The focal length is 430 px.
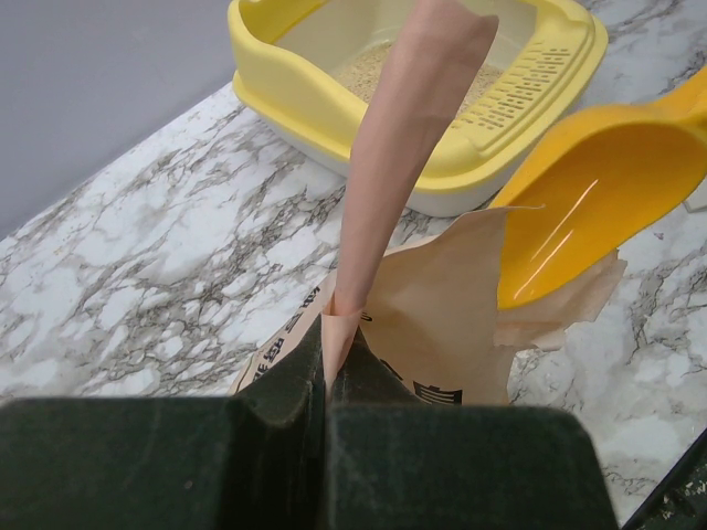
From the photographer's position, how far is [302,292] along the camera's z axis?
43.5cm

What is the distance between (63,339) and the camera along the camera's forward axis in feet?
1.557

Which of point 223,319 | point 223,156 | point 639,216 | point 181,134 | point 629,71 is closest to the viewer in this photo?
point 639,216

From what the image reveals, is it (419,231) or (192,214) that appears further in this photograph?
(192,214)

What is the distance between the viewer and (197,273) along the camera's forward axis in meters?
0.479

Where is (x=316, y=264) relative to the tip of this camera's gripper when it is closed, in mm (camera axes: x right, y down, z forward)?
(-35, -25, 299)

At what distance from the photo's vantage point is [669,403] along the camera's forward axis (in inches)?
12.22

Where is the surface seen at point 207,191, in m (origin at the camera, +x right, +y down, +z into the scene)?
(-0.190, -0.100, 0.547)

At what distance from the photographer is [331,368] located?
0.096 meters

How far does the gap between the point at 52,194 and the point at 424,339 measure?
670 millimetres

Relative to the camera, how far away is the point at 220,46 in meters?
0.645

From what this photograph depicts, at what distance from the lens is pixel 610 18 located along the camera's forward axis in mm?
543

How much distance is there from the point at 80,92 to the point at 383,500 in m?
0.698

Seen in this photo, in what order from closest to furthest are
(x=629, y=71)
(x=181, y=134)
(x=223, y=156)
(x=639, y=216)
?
(x=639, y=216)
(x=629, y=71)
(x=223, y=156)
(x=181, y=134)

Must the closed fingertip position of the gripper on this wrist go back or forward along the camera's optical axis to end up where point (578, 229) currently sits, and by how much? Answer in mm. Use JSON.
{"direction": "forward", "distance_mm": 39}

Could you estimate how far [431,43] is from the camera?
7.2cm

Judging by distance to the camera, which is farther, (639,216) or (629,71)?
(629,71)

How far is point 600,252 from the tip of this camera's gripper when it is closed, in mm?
124

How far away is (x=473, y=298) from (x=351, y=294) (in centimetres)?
6.4

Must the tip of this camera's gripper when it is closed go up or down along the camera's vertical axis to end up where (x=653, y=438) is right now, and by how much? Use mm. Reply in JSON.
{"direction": "down", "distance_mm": 100}

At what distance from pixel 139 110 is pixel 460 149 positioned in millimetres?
505

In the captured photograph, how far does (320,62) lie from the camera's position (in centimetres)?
59.1

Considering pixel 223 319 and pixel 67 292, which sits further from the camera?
pixel 67 292

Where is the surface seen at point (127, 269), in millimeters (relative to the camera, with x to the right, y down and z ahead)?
(-271, 0, 508)

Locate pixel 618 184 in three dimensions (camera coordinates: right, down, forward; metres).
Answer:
(0.107, -0.035, 0.176)

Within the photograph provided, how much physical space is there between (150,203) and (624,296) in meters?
0.543
